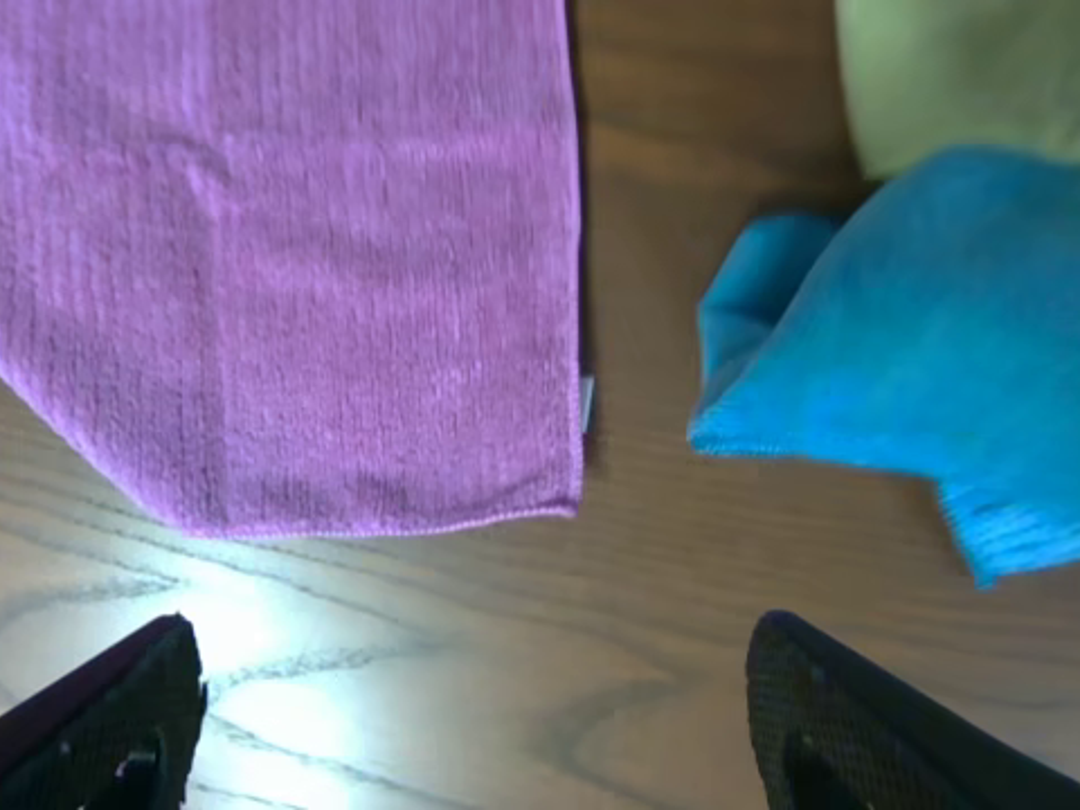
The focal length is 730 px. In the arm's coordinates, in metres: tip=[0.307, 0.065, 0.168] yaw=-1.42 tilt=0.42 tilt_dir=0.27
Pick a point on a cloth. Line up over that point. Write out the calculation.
Cloth: pixel (217, 203)
Going straight down, the gripper lands at: (490, 495)
Error right in the picture ≈ -0.104 m
Error up in the picture ≈ 0.107 m
Picture right, in the arm's axes = (cos(yaw), sin(yaw)) = (cos(-1.42), sin(-1.42)) = (0.150, -0.989)
Picture up, in the arm's axes = (-sin(yaw), cos(yaw)) = (0.989, 0.150)
Move = error right * picture right + error up * picture up = -0.104 * (0.150, -0.989) + 0.107 * (0.989, 0.150) = (0.090, 0.119) m
Target = tip + move = (0.307, 0.065) + (0.090, 0.119) = (0.397, 0.184) m
Distance to move = sqrt(0.090^2 + 0.119^2) = 0.149 m
Already lined up (within 0.02 m)? 0.149 >= 0.02, so no
